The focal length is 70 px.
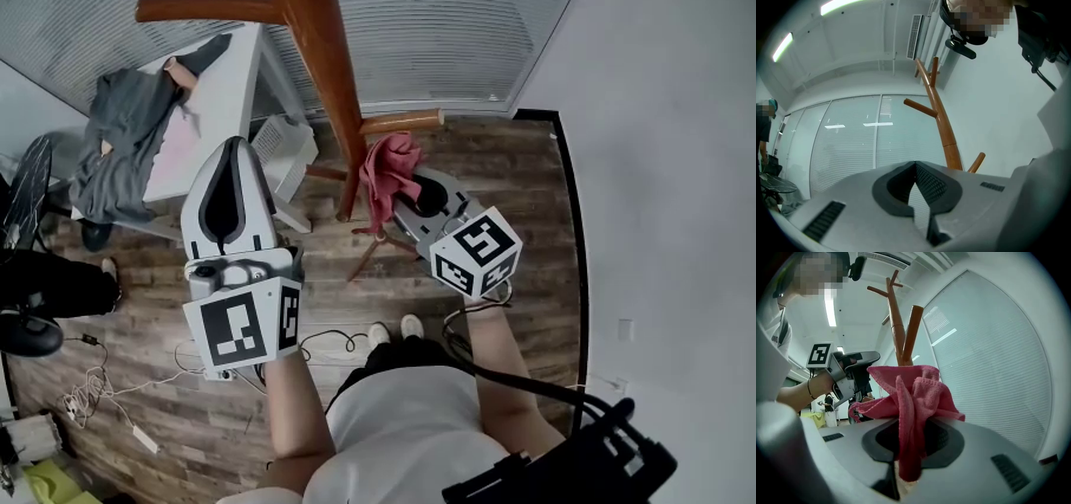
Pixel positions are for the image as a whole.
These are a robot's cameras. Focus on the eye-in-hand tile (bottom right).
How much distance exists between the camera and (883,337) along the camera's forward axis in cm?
248.6

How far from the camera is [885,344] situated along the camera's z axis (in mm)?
2447

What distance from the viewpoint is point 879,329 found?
208.8cm

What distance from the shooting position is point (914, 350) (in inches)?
47.59

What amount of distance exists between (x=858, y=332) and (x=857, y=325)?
29.3cm

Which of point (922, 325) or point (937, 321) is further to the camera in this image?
point (922, 325)

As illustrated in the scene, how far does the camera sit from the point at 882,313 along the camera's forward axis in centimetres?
159.7

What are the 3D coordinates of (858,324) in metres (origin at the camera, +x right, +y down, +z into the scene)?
(-1.697, -1.665, 1.680)

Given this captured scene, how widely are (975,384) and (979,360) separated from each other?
0.212m

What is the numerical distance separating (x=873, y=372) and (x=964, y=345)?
0.796 m

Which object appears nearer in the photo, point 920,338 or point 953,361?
point 953,361

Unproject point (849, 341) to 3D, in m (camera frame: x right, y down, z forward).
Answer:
(-2.465, -1.395, 2.122)

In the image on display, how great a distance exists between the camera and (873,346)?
2785 millimetres

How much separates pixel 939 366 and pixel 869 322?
2459 mm

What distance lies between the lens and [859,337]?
2.183 meters

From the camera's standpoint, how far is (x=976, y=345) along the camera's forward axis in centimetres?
50.9

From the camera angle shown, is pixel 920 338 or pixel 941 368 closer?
pixel 941 368
